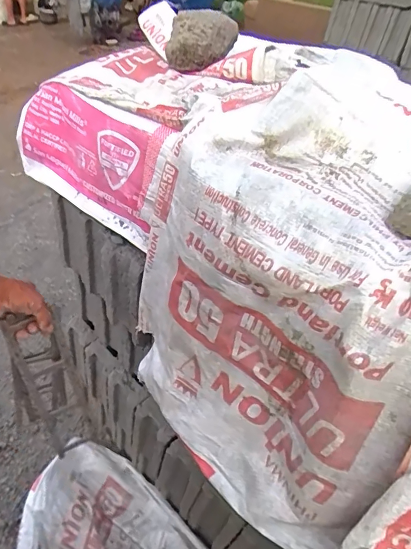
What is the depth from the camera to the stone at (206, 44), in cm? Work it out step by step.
Edge pixels: (169, 39), (237, 39)
Actual size across the view ≈ 10.7 cm
Apparent size = 237 - 169 = 68 px
Focal length ≈ 420 px
Depth = focal length × actual size / apparent size = 420 × 10.7 / 68 = 66.1 cm
